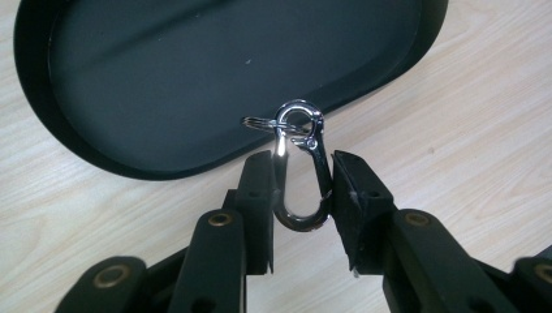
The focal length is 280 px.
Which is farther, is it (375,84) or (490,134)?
(490,134)

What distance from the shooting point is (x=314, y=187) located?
23.1cm

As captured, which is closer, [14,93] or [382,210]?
[382,210]

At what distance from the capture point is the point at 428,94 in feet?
0.80

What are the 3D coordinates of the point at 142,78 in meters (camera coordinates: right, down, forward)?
(-0.096, -0.056, 0.201)

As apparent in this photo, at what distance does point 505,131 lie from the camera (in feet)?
0.86

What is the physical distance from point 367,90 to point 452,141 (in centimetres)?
9.5

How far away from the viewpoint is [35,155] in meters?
0.19

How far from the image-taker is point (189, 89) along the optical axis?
208 millimetres

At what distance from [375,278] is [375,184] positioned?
201mm

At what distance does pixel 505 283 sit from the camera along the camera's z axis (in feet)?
0.20

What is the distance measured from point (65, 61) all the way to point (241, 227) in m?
0.20

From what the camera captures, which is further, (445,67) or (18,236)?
(445,67)

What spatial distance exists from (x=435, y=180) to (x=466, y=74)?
98 mm

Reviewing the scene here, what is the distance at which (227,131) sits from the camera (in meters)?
0.21

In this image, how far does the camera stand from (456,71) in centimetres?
24.8

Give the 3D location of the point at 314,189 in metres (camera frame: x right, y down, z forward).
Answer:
(0.031, 0.027, 0.231)

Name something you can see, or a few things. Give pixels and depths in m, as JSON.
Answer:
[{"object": "silver carabiner clip", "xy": [300, 171], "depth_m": 0.228}, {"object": "black oval tray", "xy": [132, 164], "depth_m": 0.204}]
